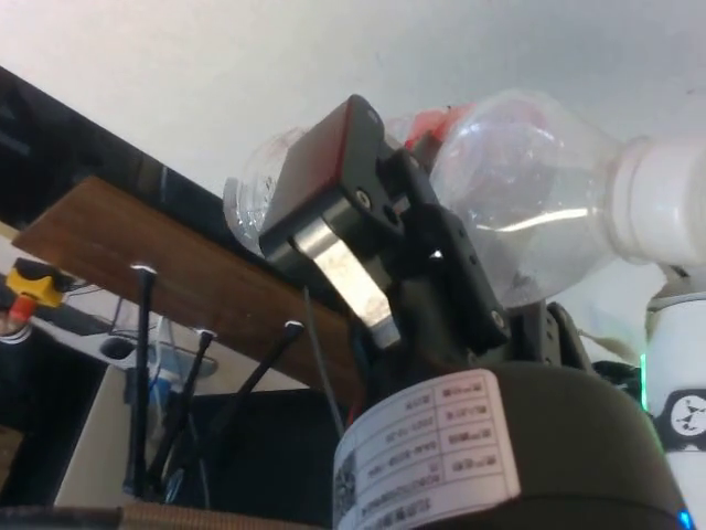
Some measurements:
Q1. What is the distance between the camera and the surface at (445, 292)? Round it. Spell it out.
A1. twenty centimetres

Q2. How distant is the surface at (439, 304) from the surface at (118, 479)? Round it. Spell it out.
A2. one hundred twenty-eight centimetres

Q3. The surface at (644, 76) is how far from the camera? Round it. Spell it out.
A3. forty-four centimetres

Q4. I want the depth gap: how far behind the surface at (118, 479) is the surface at (40, 322)? Round it. Spell it out.
A4. twenty-four centimetres

Q5. Are the camera and the surface at (141, 457) separated by more than 60 centimetres? (yes/no)
A5. yes

